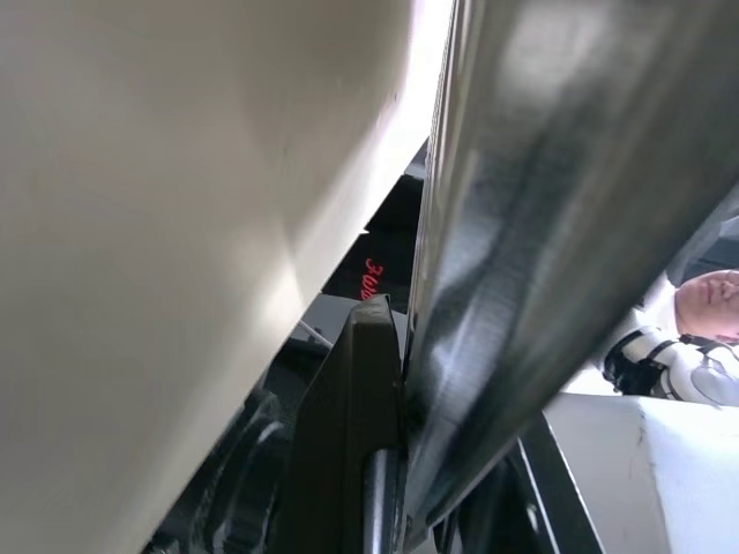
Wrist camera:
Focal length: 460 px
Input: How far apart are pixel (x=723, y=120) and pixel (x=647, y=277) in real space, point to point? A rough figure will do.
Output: Around 2 centimeters.
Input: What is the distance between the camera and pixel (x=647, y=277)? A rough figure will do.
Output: It's roughly 5 centimeters from the lens.
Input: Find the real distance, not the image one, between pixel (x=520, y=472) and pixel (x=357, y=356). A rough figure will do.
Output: Around 3 centimeters.
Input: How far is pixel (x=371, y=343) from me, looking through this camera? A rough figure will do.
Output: The depth is 7 centimeters.
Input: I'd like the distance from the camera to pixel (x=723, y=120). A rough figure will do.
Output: It's 4 centimeters away.
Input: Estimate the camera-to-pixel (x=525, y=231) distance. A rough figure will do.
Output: Pixel (x=525, y=231) sits about 5 centimeters away.
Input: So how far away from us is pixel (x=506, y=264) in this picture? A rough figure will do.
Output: I'd say 6 centimeters.
